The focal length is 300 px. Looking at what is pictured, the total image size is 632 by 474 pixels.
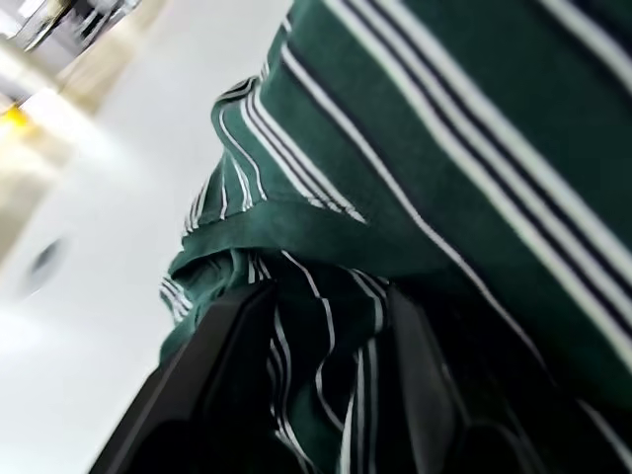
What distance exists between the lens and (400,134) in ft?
0.265

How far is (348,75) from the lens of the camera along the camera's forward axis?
83 millimetres

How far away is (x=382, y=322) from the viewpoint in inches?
3.48

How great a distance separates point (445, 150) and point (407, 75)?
0.073 ft

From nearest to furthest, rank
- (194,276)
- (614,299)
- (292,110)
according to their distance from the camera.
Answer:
(614,299) → (292,110) → (194,276)

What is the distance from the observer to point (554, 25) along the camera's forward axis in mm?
62

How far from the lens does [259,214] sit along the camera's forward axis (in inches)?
4.33

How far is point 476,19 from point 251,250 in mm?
93

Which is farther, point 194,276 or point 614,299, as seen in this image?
point 194,276

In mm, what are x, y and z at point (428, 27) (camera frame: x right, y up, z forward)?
(26, 57, 73)

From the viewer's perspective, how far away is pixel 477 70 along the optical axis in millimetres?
70

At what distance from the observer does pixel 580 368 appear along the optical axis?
7.4cm

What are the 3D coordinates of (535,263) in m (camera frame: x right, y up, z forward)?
(0.051, -0.001, 0.073)

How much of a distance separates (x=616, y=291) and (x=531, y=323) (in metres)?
0.019

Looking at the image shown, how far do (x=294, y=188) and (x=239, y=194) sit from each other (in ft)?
0.115

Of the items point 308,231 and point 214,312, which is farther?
point 308,231

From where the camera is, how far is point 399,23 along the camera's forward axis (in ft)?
0.250

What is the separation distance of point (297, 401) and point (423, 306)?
5.1 centimetres

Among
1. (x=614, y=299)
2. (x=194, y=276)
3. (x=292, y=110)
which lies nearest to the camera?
(x=614, y=299)

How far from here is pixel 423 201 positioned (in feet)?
0.268

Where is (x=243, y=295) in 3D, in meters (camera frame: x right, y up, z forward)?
(-0.022, -0.010, 0.081)

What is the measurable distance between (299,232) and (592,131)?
7.6 cm
